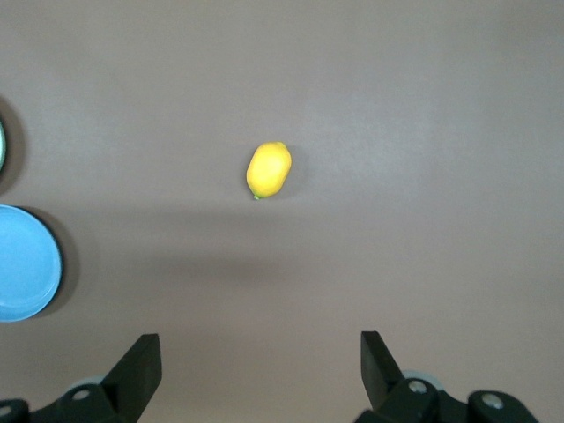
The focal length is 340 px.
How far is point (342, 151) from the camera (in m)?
0.537
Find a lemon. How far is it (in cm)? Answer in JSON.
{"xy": [270, 162], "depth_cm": 47.7}
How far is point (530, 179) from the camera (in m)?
0.529
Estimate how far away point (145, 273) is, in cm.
57.3
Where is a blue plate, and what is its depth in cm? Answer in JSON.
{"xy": [30, 255], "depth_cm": 56.6}
